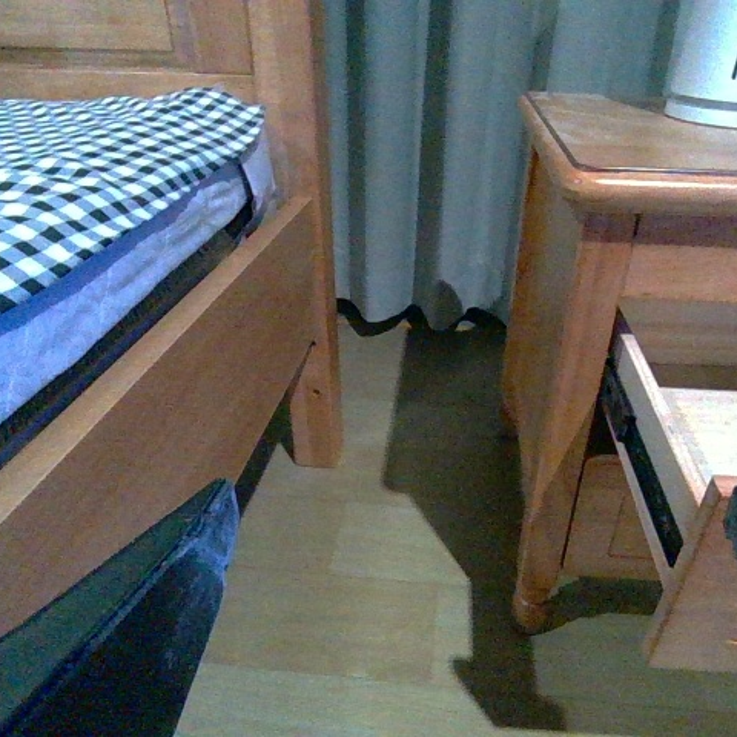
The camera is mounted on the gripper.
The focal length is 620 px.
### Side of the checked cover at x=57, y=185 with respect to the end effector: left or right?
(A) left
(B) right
(A) left

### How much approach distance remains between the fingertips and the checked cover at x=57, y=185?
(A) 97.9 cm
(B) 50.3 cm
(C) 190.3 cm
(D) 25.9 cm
(D) 25.9 cm

